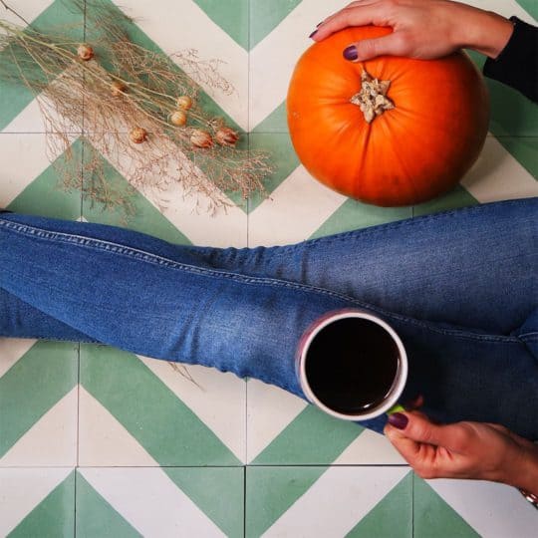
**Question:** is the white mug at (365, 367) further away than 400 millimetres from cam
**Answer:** yes

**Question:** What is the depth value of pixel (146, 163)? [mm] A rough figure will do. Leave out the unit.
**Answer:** 1085

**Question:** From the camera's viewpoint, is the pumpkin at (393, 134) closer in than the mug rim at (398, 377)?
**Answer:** no

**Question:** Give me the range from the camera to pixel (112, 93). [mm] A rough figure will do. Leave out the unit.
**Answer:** 1069

